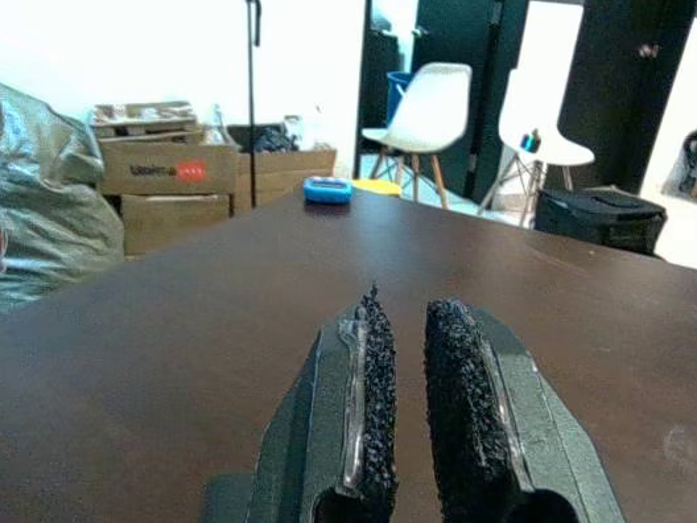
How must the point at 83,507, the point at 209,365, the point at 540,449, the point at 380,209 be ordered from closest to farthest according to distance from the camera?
the point at 540,449
the point at 83,507
the point at 209,365
the point at 380,209

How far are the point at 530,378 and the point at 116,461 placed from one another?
0.957ft

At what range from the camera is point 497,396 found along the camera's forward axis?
0.074 meters

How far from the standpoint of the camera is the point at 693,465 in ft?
1.123

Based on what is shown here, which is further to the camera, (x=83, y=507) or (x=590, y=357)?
(x=590, y=357)

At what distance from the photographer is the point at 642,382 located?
1.396ft

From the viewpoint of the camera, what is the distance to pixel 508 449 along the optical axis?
68mm

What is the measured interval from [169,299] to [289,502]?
1.455 ft

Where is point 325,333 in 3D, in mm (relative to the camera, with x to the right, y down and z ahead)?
(-4, 12, 90)

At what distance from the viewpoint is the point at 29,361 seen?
15.02 inches

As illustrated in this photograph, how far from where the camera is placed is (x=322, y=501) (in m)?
0.063

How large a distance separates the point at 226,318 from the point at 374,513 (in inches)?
16.29

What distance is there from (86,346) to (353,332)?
0.374 m

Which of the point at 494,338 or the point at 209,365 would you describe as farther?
the point at 209,365

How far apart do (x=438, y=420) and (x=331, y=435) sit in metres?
0.022

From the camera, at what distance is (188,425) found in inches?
13.23

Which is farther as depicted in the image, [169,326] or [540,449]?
[169,326]

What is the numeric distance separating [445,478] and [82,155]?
5.130 ft

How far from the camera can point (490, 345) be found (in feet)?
0.266

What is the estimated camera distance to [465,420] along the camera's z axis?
0.074 m

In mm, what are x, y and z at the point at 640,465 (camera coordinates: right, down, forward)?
(185, 129, 336)

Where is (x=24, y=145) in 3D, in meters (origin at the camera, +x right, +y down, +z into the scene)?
(-0.824, -0.294, 1.368)

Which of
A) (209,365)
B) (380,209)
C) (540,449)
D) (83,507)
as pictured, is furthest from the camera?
(380,209)
